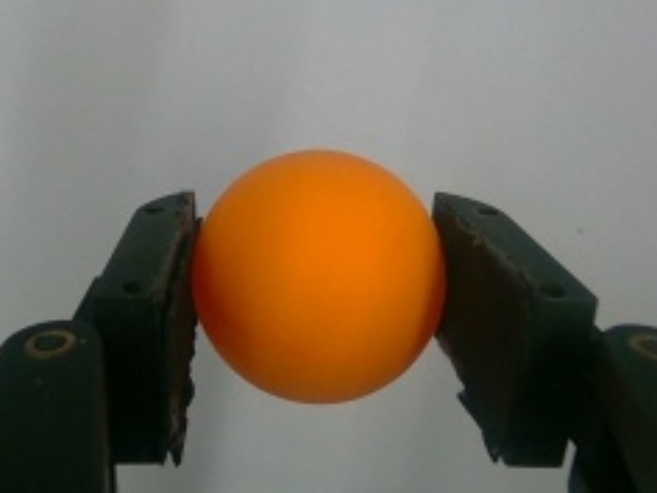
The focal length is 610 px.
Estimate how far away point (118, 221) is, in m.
0.24
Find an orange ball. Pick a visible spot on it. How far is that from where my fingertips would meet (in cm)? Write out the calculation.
Where the fingertips would meet: at (313, 243), depth ≈ 11.4 cm
Orange ball: at (315, 263), depth ≈ 7.6 cm
Forward = object depth - fingertip depth = 7.6 - 11.4 = -3.8 cm
Right of the fingertips ≈ -0.3 cm
Down from the fingertips ≈ 0.0 cm
Total distance = √(forward² + right² + down²) = √((-3.8)² + (-0.3)² + 0.0²) = 3.8 cm
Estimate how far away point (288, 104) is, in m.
0.23
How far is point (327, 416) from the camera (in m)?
0.23
